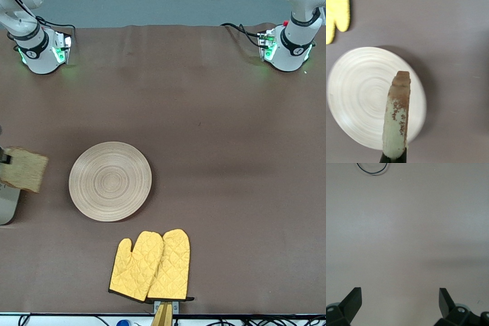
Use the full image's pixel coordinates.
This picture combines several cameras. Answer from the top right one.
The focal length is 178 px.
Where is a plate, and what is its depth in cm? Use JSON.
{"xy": [370, 105], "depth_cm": 53.7}
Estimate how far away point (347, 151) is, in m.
0.64
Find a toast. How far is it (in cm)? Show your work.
Position in the image: (396, 119)
Endpoints: (385, 114), (408, 116)
Span in the image = sqrt((408 - 385)^2 + (116 - 114)^2) = 23 px
Real span: about 1.7 cm
Depth = focal length * real span / span in the image = 178 * 1.7 / 23 = 13.2 cm
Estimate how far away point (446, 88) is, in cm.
46.2
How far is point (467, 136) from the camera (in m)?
0.48
